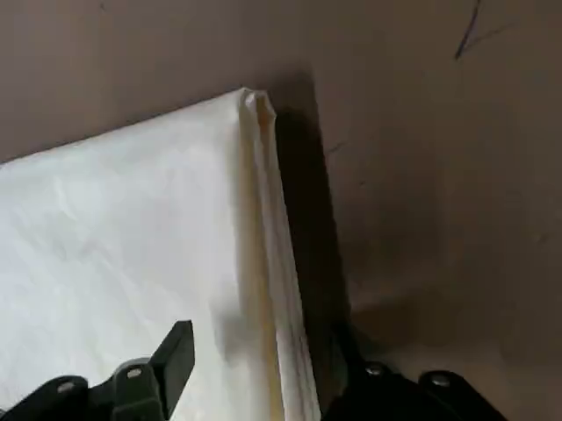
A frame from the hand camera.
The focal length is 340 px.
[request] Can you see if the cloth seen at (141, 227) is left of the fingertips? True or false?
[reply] True.
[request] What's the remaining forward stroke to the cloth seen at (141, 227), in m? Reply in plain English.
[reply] The along-axis distance from the fingertips to the cloth seen at (141, 227) works out to 0.015 m.
